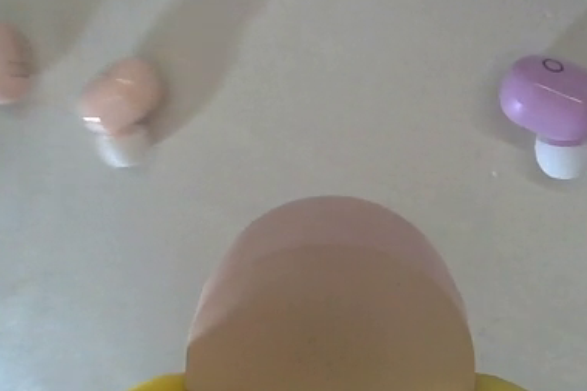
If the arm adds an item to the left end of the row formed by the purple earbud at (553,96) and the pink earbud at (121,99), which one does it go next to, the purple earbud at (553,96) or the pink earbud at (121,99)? the pink earbud
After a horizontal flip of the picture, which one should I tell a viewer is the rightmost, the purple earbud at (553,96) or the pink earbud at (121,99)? the pink earbud
